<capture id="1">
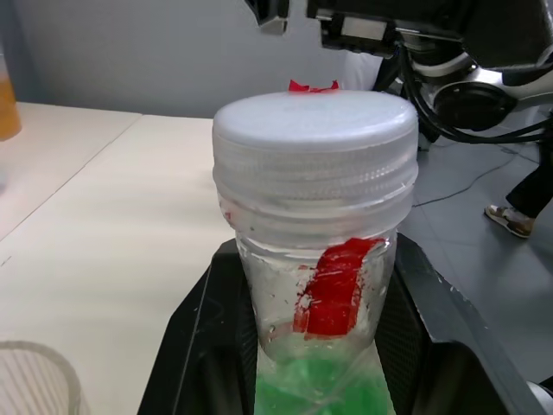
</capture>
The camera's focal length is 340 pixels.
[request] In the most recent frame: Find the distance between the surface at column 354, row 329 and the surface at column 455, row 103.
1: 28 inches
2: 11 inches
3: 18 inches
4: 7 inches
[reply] 2
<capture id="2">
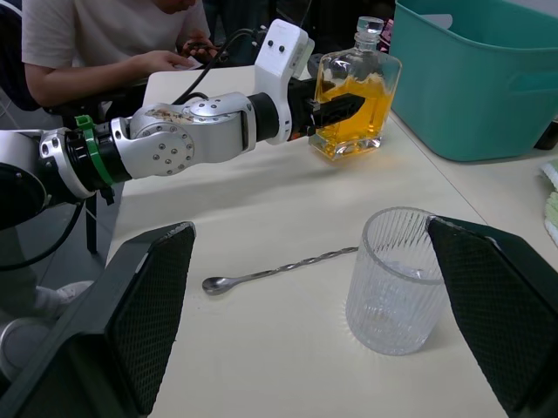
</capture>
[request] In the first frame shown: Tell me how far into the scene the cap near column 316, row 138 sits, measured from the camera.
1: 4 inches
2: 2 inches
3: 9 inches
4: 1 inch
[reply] 2
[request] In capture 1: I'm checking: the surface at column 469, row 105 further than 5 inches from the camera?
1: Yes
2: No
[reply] 1
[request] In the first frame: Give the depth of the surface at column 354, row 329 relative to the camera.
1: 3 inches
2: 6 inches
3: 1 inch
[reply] 1
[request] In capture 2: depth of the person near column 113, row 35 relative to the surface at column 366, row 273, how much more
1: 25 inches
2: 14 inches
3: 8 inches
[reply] 1
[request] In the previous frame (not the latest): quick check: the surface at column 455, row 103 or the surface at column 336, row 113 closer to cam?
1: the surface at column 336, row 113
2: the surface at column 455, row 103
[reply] 1
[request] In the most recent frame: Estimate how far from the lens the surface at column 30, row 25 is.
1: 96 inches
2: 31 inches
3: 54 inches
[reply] 2
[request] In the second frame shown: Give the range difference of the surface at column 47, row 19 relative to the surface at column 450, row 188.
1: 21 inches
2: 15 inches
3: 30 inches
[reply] 2
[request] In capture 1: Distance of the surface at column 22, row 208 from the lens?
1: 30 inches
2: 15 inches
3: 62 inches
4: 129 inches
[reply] 2
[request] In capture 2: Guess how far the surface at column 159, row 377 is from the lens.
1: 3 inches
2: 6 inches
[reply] 1
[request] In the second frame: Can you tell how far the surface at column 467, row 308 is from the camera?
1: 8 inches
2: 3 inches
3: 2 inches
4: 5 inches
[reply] 2
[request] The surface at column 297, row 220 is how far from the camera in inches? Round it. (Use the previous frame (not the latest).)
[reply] 2 inches
